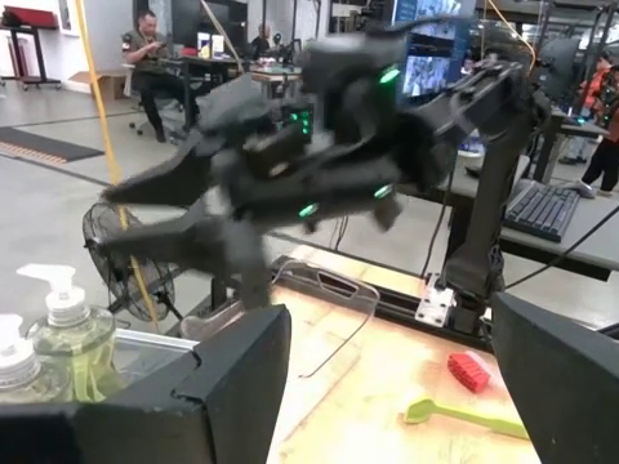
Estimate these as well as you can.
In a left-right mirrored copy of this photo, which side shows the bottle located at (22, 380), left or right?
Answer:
right
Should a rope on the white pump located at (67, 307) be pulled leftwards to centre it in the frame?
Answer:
no
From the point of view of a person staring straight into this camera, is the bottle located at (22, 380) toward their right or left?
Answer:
right
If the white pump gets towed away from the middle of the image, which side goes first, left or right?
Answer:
left
